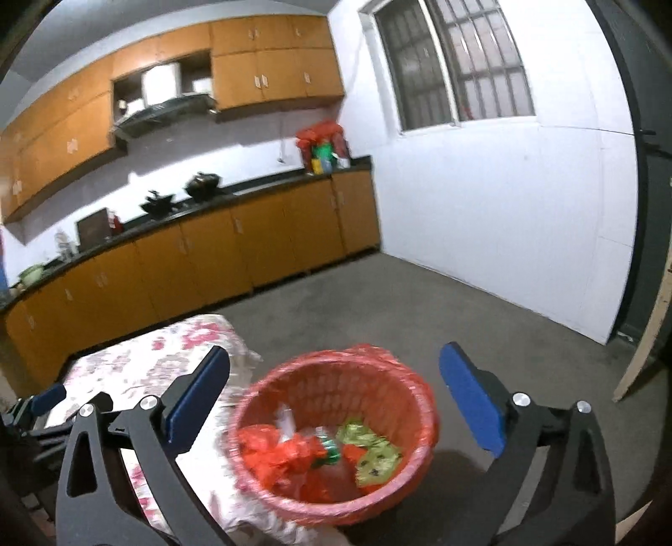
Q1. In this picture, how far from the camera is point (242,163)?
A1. Around 208.5 centimeters

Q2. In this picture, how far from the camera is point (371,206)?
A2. Around 213.5 centimeters

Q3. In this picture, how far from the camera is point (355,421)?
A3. Around 45.5 centimeters

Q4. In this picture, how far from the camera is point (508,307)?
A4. Around 118.5 centimeters

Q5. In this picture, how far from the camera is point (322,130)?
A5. Around 212.7 centimeters

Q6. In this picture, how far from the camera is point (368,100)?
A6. Around 172.5 centimeters

